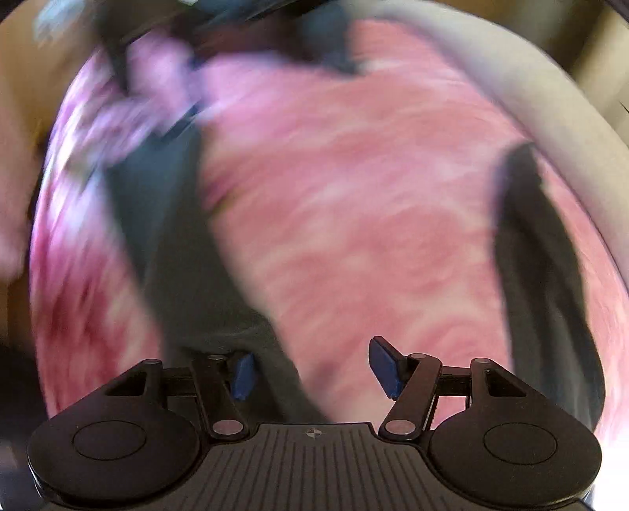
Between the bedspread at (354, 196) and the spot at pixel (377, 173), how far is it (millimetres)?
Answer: Approx. 41 mm.
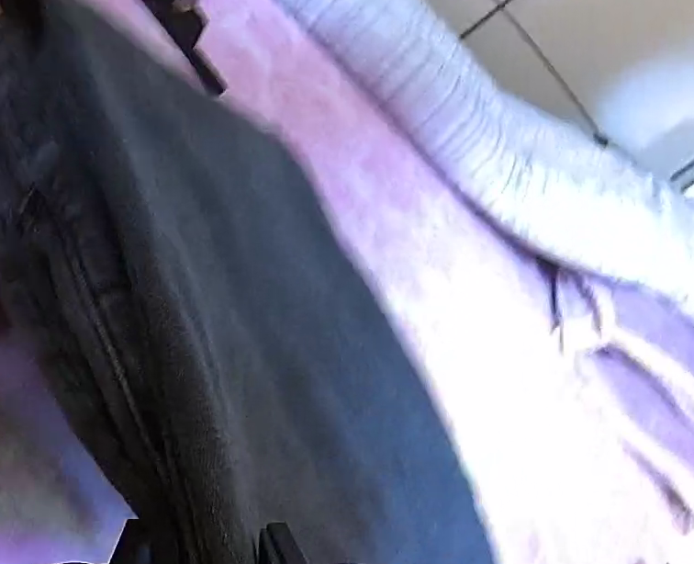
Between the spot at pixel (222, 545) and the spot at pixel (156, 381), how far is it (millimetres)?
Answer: Approx. 33 mm.
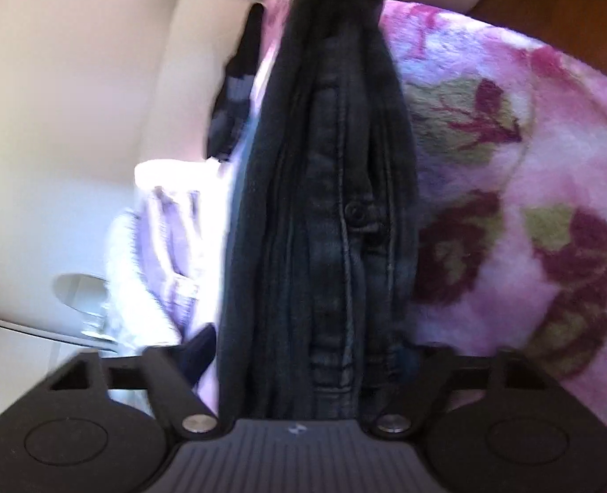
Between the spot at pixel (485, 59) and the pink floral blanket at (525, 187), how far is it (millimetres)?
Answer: Approx. 68 mm.
